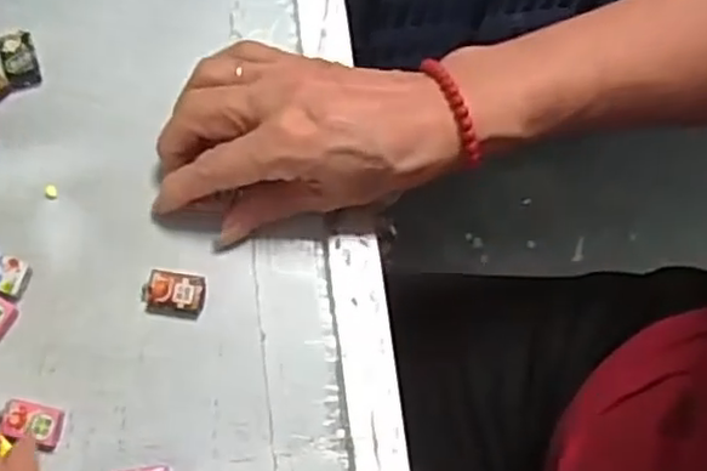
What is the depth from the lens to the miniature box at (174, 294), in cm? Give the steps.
Edges: (142, 288), (205, 298)
Physical size across the view ≈ 3.0 cm
Size in the image = √((205 − 142)² + (298 − 288)²) = 64 px
Focal length ≈ 780 px
Distance from the camera = focal length × physical size / size in the image = 780 × 3.0 / 64 = 36.6 cm
